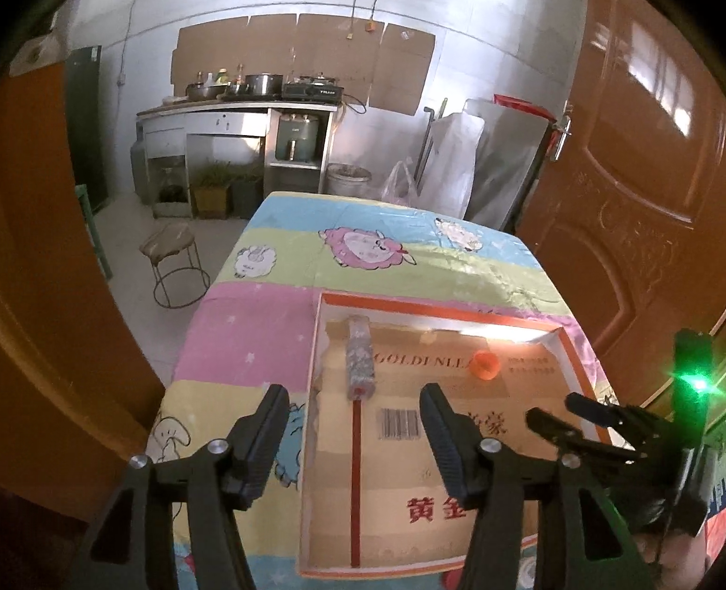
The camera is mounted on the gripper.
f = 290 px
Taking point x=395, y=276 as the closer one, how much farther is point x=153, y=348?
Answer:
52.2 cm
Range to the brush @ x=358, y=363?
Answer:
21.7 cm
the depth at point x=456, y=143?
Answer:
116.7 cm
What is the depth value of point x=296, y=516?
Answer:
14.2 cm
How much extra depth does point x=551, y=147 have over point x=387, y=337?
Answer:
50.8 cm
